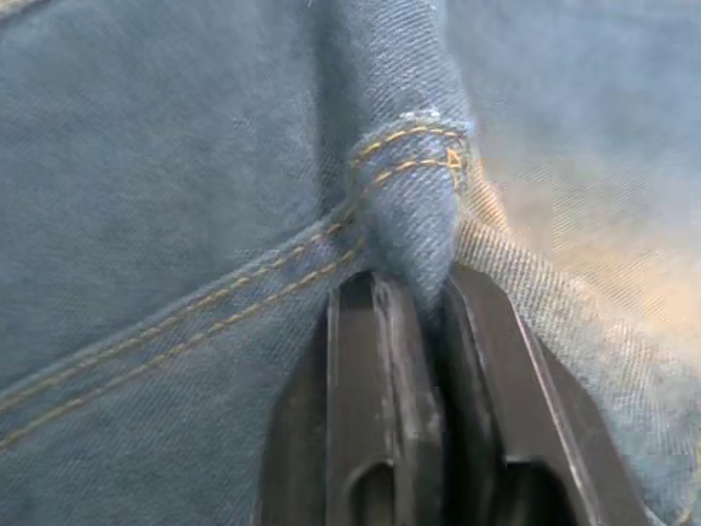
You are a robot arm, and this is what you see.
The distance between the camera and the point at (x=7, y=388) comes out to 96 mm.
From the lens, the point at (x=297, y=250) is about 105 mm away.
The distance from the camera to the point at (x=277, y=334) is 100 mm.
A straight line from the point at (x=7, y=388) to the point at (x=646, y=56) would be 222 mm long.
Relative to the camera, the point at (x=646, y=56) sits at a depth of 201 mm.
The estimated depth of the point at (x=433, y=241) from the camera is 84 mm.
